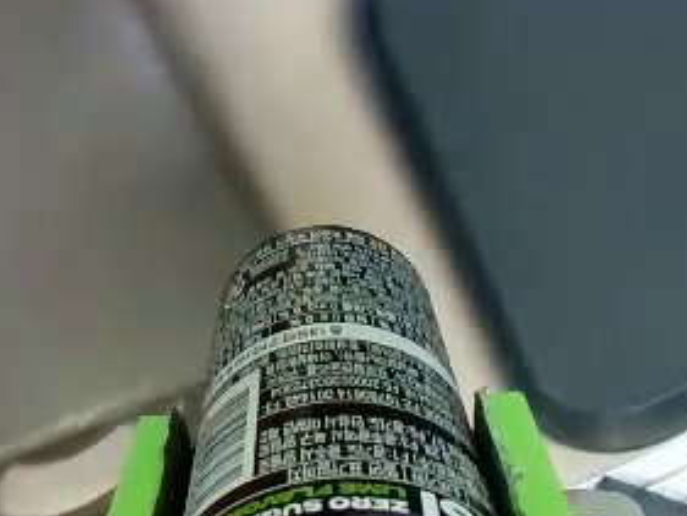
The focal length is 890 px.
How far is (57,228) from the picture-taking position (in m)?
0.349

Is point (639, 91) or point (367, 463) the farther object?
point (639, 91)

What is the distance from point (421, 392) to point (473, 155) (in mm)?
213

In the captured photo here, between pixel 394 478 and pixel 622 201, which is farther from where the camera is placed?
pixel 622 201

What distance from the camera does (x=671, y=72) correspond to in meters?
0.334

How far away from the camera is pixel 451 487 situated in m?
0.125

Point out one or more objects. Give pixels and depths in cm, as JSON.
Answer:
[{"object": "pepsi can", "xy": [336, 502], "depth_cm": 11.7}]

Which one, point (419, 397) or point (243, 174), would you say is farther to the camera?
point (243, 174)

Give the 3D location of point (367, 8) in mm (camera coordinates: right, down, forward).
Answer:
(10, -93, 321)

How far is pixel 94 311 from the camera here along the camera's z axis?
0.365 meters

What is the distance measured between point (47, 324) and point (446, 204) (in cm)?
17.6

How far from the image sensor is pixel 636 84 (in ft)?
1.101

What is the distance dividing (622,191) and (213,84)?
17.1 centimetres

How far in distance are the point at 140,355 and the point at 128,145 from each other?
0.094 meters

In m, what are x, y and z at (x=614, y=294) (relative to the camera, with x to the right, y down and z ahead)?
(0.117, 0.017, 0.371)

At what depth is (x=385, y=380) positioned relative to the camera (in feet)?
0.480

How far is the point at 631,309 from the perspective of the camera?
0.375 meters

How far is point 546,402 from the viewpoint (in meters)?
0.391
